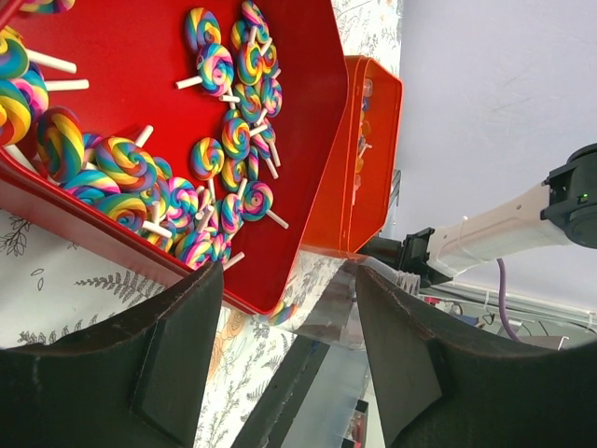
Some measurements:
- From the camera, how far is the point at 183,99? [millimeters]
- 200 mm from the camera.
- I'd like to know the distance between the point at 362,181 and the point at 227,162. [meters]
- ~0.299 m
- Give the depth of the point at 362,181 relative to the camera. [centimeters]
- It's 50.0 cm away.
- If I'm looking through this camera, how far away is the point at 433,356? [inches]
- Approximately 2.7 in.
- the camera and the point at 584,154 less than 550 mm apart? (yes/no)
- yes
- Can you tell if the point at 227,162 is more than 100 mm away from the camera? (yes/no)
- yes
